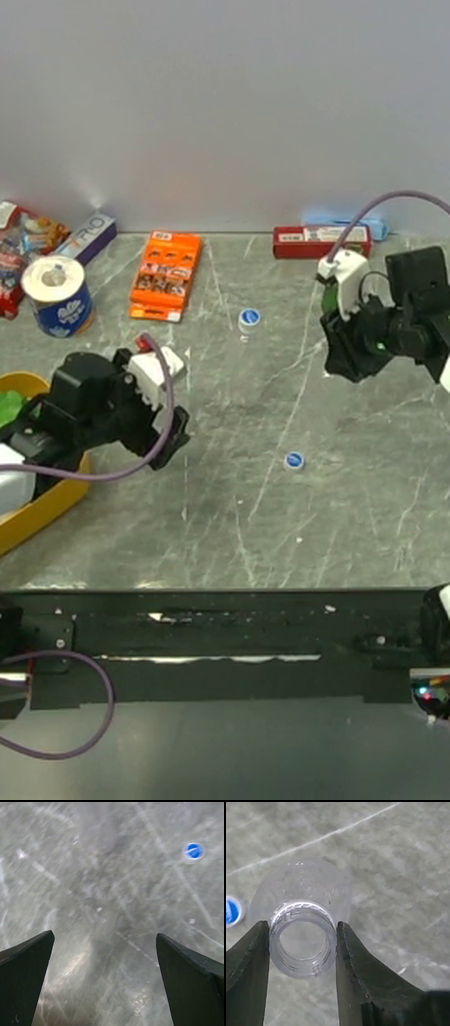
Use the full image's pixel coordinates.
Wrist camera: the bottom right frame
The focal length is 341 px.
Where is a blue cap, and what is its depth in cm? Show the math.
Location: (228, 910)
Edges: (227, 895), (227, 926)
Apparent span = 926 − 895 = 31 px
Physical span ≈ 3.0 cm
Depth = focal length × physical span / apparent span = 341 × 3.0 / 31 = 33.0 cm
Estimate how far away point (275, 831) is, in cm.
33.3
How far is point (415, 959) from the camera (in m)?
0.344
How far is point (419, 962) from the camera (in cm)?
34.4
